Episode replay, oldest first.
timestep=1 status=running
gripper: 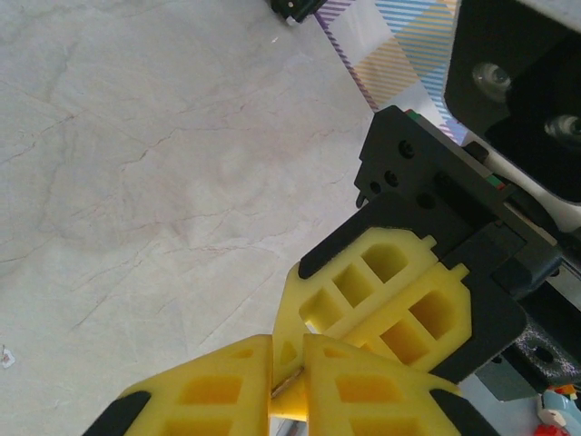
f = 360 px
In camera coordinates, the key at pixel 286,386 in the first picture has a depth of 4 inches.
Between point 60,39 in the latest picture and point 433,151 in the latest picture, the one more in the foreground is point 433,151 in the latest picture.
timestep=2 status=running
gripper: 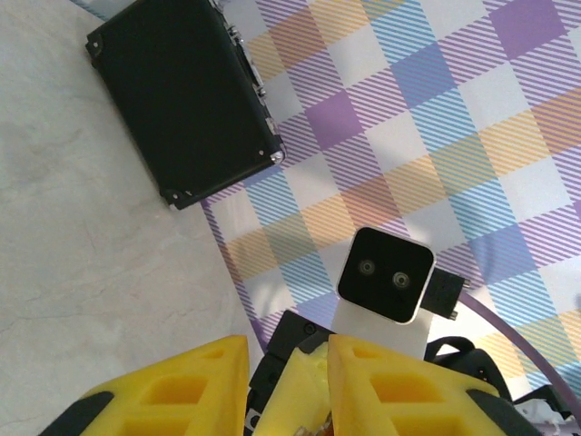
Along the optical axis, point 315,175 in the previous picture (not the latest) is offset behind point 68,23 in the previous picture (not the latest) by 6 inches.
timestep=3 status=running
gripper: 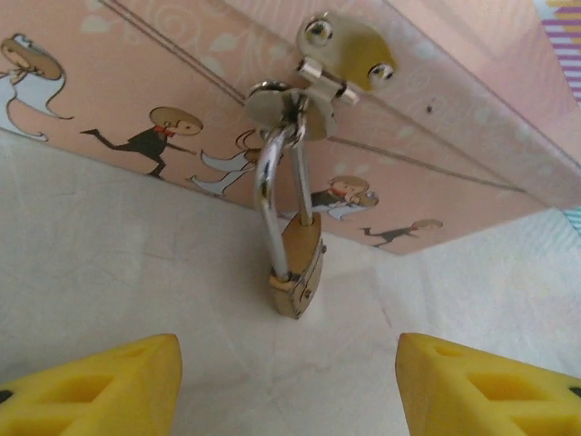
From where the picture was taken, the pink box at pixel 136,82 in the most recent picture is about 3 inches away.
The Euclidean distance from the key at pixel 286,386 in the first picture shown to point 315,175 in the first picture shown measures 14 inches.
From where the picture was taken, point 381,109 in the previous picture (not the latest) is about 26 inches away.
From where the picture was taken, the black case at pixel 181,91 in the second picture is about 21 inches away.
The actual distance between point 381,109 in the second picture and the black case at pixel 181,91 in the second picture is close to 14 inches.
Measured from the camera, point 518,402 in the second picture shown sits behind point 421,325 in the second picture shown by 8 inches.
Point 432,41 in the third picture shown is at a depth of 3 inches.
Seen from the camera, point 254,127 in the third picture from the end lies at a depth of 15 inches.
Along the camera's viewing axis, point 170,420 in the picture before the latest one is 2 inches out.
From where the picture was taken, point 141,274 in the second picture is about 19 inches away.
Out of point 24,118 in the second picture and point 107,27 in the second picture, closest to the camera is point 24,118 in the second picture.
